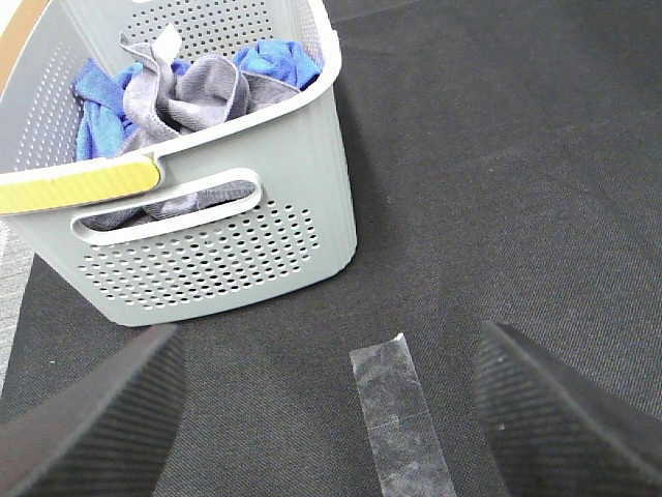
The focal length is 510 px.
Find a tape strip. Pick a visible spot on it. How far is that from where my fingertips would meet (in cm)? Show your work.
Where the fingertips would meet: at (328, 359), depth: about 12.1 cm
Tape strip: at (410, 463), depth: about 33.6 cm
Forward = object depth - fingertip depth = 33.6 - 12.1 = 21.5 cm
Right of the fingertips: about 5.3 cm
Down from the fingertips: about 12.3 cm
Total distance = sqrt(forward^2 + right^2 + down^2) = sqrt(21.5^2 + 5.3^2 + 12.3^2) = 25.3 cm
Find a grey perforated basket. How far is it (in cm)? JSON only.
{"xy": [249, 251], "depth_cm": 37.4}
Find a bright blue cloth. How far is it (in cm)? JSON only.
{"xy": [283, 61], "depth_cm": 51.5}
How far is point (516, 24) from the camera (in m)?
0.63
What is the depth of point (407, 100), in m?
0.57
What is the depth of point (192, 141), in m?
0.28
